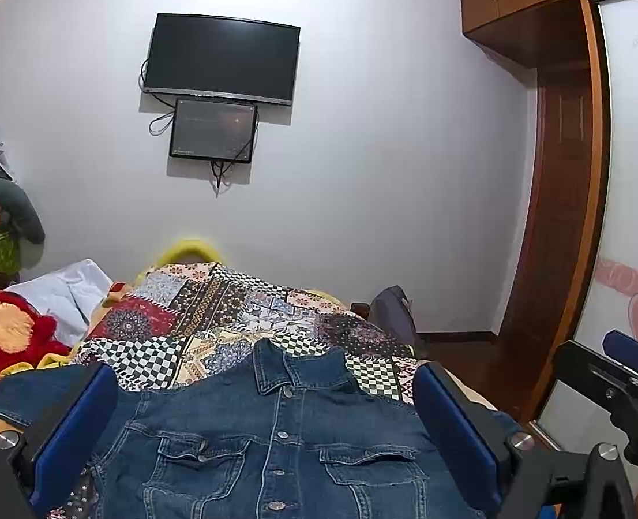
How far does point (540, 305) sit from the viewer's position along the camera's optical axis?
1.960 m

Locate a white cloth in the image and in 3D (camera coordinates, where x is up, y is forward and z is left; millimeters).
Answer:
(63,291), at (-100, 894, 795)

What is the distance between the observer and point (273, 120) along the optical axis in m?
1.690

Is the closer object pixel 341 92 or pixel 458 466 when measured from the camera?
pixel 458 466

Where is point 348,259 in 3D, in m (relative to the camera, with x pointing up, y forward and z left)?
(0.001, 1.982, -0.167)

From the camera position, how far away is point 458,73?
6.241 feet

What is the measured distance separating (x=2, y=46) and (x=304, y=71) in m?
1.803

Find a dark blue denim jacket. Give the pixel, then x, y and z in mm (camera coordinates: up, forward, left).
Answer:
(276, 487), at (-247, 325, 38)

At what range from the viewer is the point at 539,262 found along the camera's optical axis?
2.031m

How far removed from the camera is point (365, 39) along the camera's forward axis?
5.596ft

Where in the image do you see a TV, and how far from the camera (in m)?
(221,60), 1.492 m

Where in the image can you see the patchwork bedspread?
(230, 314)

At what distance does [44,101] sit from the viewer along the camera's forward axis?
1.307 meters

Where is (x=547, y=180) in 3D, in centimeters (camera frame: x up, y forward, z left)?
(52.1, 199.5, -156.8)

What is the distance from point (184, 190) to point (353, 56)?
117.3 cm

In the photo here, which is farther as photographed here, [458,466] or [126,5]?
[126,5]

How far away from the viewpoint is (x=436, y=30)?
5.915 ft

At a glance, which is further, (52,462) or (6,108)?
(6,108)

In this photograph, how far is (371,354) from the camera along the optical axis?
0.798 metres

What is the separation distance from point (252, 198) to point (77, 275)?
3.196 ft

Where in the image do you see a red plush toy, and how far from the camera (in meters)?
(2, 331), 0.496 meters

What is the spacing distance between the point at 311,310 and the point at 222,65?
1.268m
